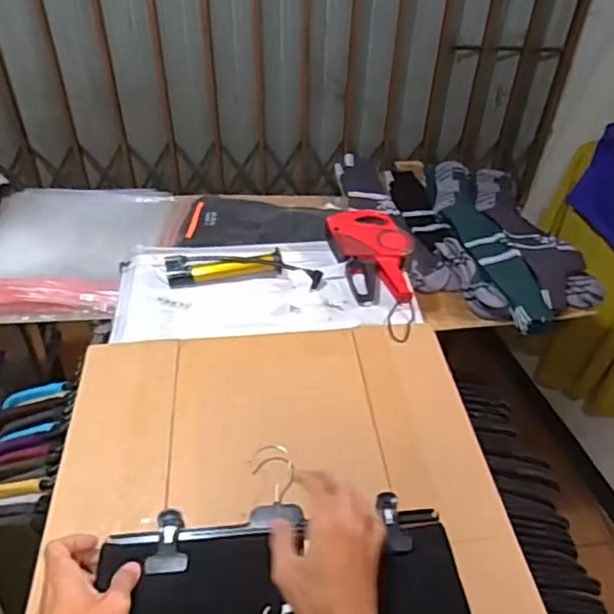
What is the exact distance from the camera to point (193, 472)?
27.56 inches

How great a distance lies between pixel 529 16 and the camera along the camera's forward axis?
1.846 metres

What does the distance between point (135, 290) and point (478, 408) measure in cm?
70.1

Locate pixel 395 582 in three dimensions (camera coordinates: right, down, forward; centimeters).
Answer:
(9.0, 27.9, 59.4)

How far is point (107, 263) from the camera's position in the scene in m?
1.157

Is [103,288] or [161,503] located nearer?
[161,503]

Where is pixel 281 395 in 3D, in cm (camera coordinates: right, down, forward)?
(-3.4, 11.8, 79.1)

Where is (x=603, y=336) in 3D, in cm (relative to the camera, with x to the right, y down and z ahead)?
(76.8, 7.8, 148.3)

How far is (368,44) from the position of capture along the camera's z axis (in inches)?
75.03

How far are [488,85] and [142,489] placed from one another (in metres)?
1.837

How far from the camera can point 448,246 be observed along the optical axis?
3.842 ft

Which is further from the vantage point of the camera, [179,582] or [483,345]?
[483,345]

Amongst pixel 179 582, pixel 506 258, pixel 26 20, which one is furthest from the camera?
pixel 26 20

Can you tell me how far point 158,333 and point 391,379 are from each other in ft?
1.172

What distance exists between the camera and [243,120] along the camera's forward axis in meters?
2.021

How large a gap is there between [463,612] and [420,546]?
0.241 ft

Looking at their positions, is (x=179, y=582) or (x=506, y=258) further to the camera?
(x=506, y=258)

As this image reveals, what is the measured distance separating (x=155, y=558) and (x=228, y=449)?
5.99 inches

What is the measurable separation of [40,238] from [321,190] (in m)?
1.167

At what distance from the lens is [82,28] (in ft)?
5.929

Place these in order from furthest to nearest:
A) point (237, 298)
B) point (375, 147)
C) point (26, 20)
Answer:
point (375, 147) > point (26, 20) > point (237, 298)

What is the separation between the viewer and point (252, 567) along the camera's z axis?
60.5 centimetres

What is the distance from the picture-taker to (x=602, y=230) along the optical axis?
142.0 centimetres
